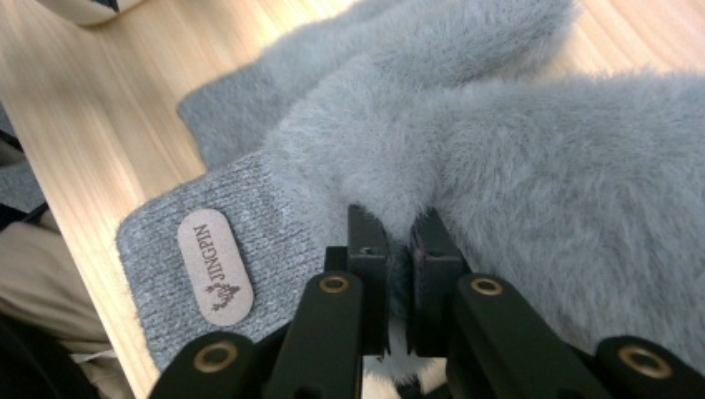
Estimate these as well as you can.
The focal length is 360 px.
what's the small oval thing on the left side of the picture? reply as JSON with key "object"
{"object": "brand patch reading JINGPIN"}
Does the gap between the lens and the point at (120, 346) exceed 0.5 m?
nope
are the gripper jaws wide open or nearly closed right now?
The jaws are nearly closed, with a narrow gap between them.
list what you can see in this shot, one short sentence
A pair of fuzzy grey mittens on a light wooden table, a black gripper, part of a pale object at the top left, and some beige and dark fabric at the left edge.
